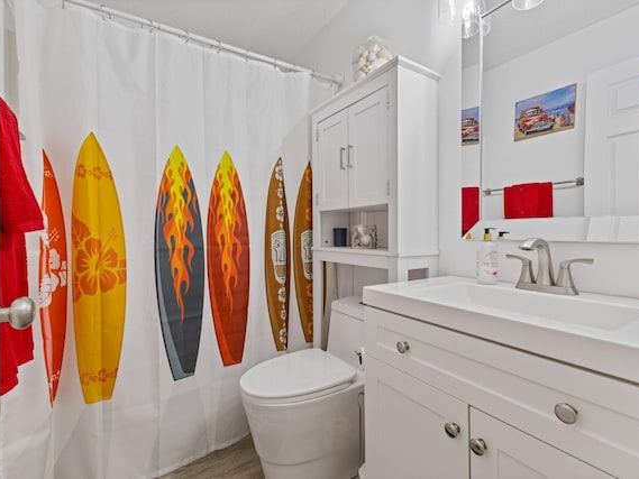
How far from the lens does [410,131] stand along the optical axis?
138 centimetres

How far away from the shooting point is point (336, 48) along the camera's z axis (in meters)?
2.17

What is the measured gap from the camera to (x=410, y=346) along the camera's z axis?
3.18 ft

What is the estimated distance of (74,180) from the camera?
1.42 metres

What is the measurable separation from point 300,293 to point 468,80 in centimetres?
138

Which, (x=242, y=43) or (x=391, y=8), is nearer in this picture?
(x=391, y=8)

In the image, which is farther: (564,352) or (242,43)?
(242,43)

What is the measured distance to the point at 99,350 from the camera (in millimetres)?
1456

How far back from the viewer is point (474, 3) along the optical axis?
1319mm

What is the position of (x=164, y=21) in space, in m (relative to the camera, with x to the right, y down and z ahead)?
(-1.00, -1.41, 2.20)

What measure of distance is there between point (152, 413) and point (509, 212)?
1776mm

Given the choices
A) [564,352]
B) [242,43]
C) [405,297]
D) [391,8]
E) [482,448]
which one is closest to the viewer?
[564,352]

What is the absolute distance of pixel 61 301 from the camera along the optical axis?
1.40 m

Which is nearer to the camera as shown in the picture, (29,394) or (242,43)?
(29,394)

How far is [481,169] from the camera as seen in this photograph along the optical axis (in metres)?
1.31

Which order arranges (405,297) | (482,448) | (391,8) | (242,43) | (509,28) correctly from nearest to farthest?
(482,448), (405,297), (509,28), (391,8), (242,43)

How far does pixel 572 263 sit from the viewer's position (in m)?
0.97

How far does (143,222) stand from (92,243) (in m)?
0.21

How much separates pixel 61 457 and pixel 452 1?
2.48 m

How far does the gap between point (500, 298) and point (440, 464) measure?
537 millimetres

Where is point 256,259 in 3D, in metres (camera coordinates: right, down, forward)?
(-0.34, 0.11, 1.86)

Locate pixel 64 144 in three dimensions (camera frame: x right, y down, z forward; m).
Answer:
(-1.04, -0.39, 1.41)

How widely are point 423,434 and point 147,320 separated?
1277mm
